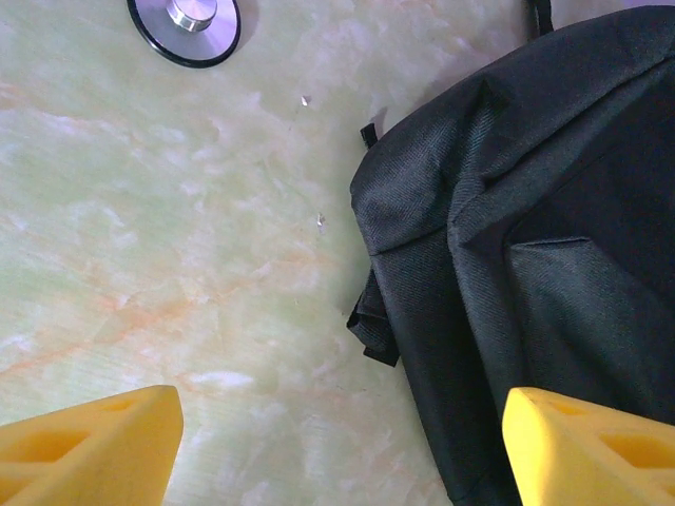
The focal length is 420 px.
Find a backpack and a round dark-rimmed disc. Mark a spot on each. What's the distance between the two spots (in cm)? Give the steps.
Backpack: pixel (514, 206), depth ≈ 18.4 cm
Round dark-rimmed disc: pixel (197, 50), depth ≈ 17.6 cm
Difference in the image plane ≈ 15.3 cm
Depth difference = 18.4 - 17.6 = 0.8 cm
Total distance = √(difference in the image plane² + depth difference²) = √(15.3² + 0.8²) = 15.3 cm
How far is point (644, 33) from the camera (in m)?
0.226
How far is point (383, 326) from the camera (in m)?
0.217
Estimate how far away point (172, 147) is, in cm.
17.5
